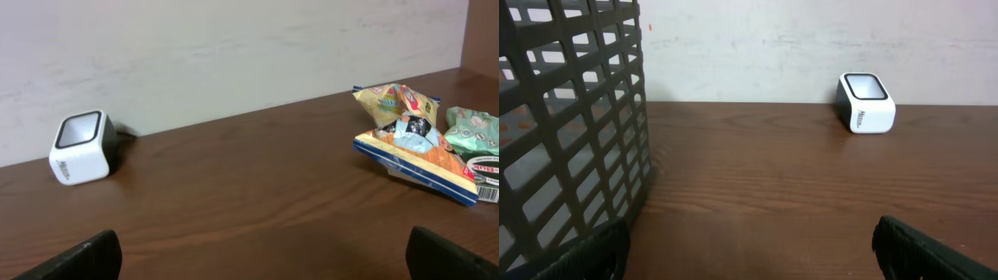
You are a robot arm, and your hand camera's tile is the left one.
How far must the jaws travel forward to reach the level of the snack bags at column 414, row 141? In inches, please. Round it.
Approx. 8 in.
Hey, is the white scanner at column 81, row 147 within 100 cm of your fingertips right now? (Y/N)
Y
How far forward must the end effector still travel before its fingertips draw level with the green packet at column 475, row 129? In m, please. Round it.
Roughly 0.28 m.
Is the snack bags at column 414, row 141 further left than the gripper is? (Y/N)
N
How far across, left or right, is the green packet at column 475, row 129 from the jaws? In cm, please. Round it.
28 cm right, roughly.
